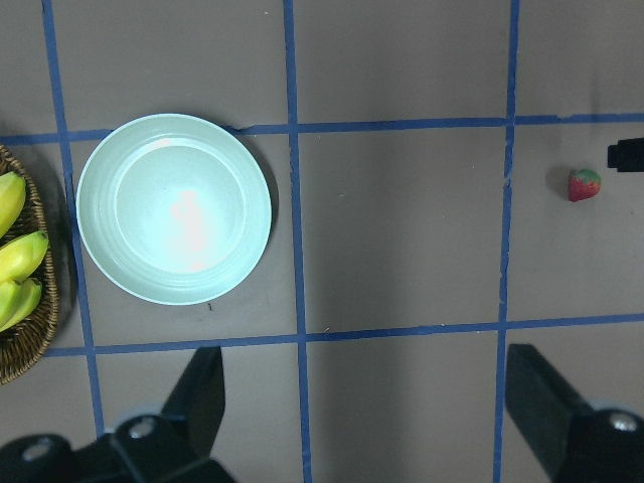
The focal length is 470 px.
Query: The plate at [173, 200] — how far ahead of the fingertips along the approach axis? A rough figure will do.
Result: 34 cm
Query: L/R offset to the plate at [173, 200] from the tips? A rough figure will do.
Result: 18 cm to the left
